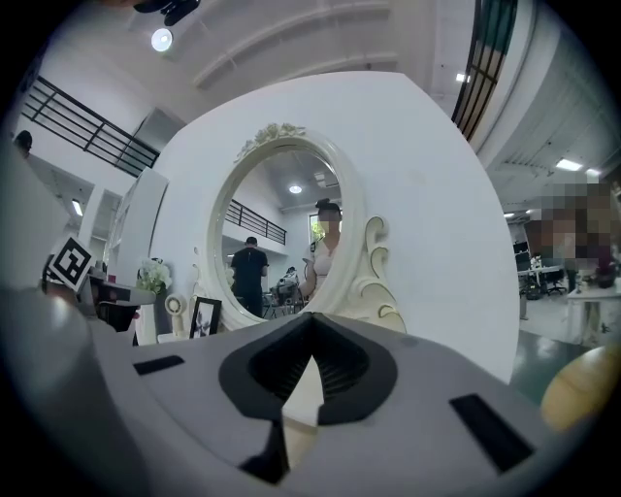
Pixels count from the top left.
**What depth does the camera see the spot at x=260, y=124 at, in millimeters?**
545 millimeters

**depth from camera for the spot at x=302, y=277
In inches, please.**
13.5 inches

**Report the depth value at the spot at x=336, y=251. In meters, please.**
0.296 meters

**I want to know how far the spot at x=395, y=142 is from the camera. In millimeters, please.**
347 millimeters

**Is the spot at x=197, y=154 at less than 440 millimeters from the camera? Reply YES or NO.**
NO

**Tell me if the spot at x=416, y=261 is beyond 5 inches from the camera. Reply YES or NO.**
YES

